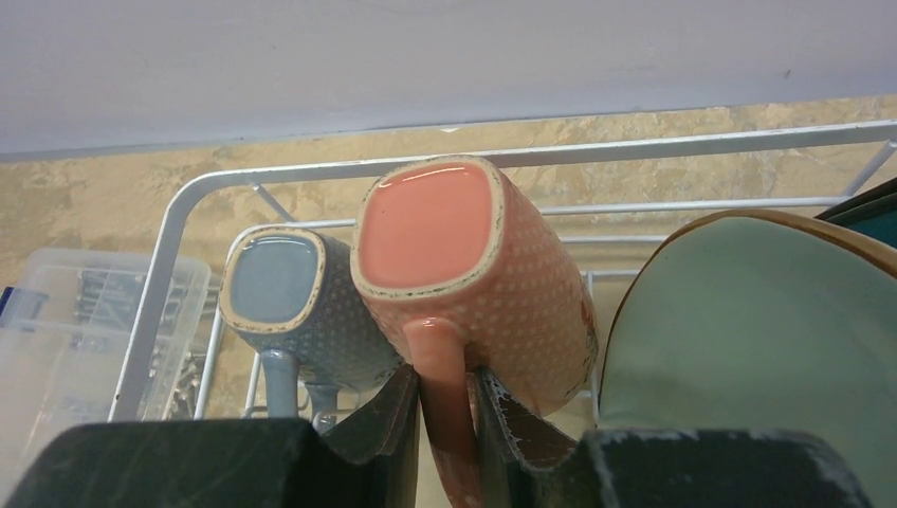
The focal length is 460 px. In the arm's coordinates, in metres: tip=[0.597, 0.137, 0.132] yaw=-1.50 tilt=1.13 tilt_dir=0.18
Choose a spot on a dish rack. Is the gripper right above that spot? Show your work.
Dish rack: pixel (867, 131)
Going straight down, the gripper lands at: (449, 373)
Error right in the picture ~ 0.143 m
Error up in the picture ~ 0.074 m
Picture right, in the arm's axes = (cos(yaw), sin(yaw)) = (cos(-1.50), sin(-1.50)) = (0.071, -0.997)
Picture up, in the arm's axes = (-sin(yaw), cos(yaw)) = (0.997, 0.071)
Move = error right * picture right + error up * picture up = 0.143 * (0.071, -0.997) + 0.074 * (0.997, 0.071) = (0.084, -0.137) m
New position = tip + move = (0.597, 0.137) + (0.084, -0.137) = (0.681, 0.000) m
Distance to move = sqrt(0.084**2 + (-0.137)**2) = 0.161 m
Lined up (within 0.02 m)? 0.161 >= 0.02, so no
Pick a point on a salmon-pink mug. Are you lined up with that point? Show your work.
Salmon-pink mug: pixel (469, 279)
Going straight down, the gripper lands at: (449, 373)
Error right in the picture ~ 0.013 m
Error up in the picture ~ 0.019 m
Picture right, in the arm's axes = (cos(yaw), sin(yaw)) = (cos(-1.50), sin(-1.50)) = (0.071, -0.997)
Picture up, in the arm's axes = (-sin(yaw), cos(yaw)) = (0.997, 0.071)
Move = error right * picture right + error up * picture up = 0.013 * (0.071, -0.997) + 0.019 * (0.997, 0.071) = (0.020, -0.012) m
New position = tip + move = (0.597, 0.137) + (0.020, -0.012) = (0.617, 0.125) m
Distance to move = sqrt(0.020**2 + (-0.012)**2) = 0.023 m
Lined up (within 0.02 m)? 0.023 >= 0.02, so no
